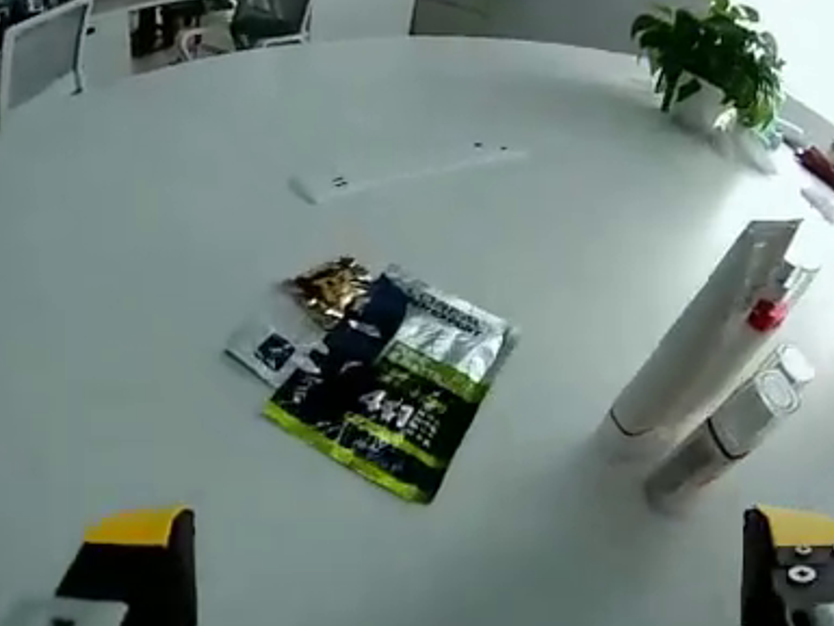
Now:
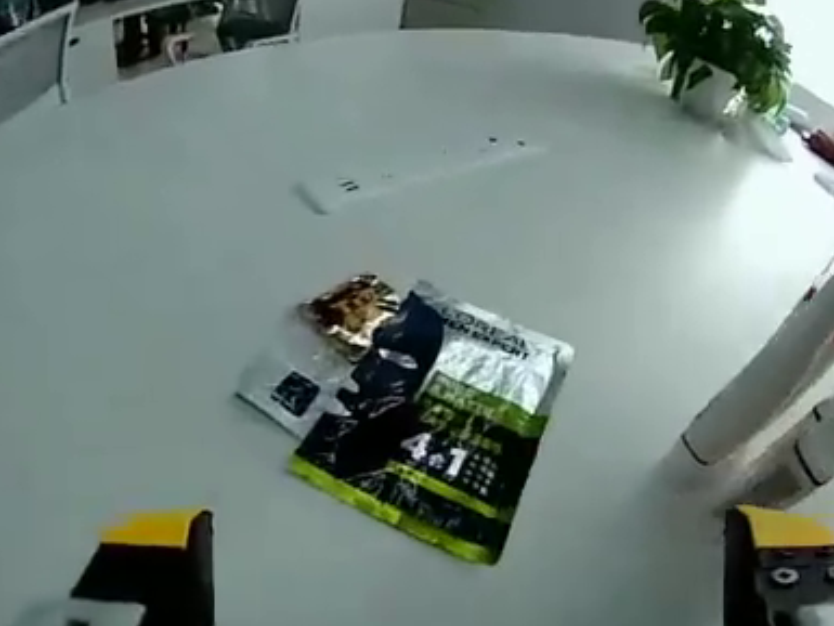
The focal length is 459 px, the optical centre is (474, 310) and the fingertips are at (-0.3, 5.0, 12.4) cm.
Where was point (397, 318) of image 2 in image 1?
[367, 295]
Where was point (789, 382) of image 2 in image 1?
[700, 359]
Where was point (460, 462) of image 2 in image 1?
[407, 417]
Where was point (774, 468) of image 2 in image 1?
[691, 441]
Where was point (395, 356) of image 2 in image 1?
[362, 326]
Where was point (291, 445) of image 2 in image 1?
[267, 393]
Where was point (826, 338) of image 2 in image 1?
[729, 319]
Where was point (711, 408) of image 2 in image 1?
[634, 382]
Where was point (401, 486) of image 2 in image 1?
[356, 433]
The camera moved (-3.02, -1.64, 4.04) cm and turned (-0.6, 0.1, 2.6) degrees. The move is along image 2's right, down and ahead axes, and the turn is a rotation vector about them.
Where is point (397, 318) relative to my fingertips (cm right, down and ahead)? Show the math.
In image 1: (367, 295)
Lens distortion: small
Without the rotation = (367, 295) rotated by (0.6, -0.1, -2.6) degrees = (365, 295)
Shift in x = 365 - 397 = -32 px
Pixels from centre = 365 - 474 = -109 px
Depth = (focal length × move right - pixels from centre × move ahead) / shift = (459 × (-3.02) - (-109) × 4.04) / (-32) = (-1386.18 - (-440.36)) / (-32) = -945.82 / (-32) = 29.6 cm
Right of the camera = (x - centre x) × depth / focal length = (397 - 474) × 29.6 / 459 = -5.0 cm
Down from the camera = (y - centre y) × depth / focal length = (318 - 310) × 29.6 / 459 = 0.5 cm
From the fingertips = (right, down, depth) - fingertips = (-5.0, 0.5, 29.6) - (-0.3, 5.0, 12.4) = (-4.7, -4.5, 17.2) cm
Is that point where the fingertips would close? no
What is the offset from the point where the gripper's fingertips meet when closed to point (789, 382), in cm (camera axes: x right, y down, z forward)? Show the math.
In image 1: (700, 359)
Lens distortion: too large to triangulate
Estimated depth ≈ 16.8 cm
Right of the camera ≈ 14.1 cm
Down from the camera ≈ 3.2 cm
From the fingertips = (right, down, depth) - fingertips = (14.1, 3.2, 16.8) - (-0.3, 5.0, 12.4) = (14.4, -1.8, 4.4) cm
Is that point where the fingertips would close? no
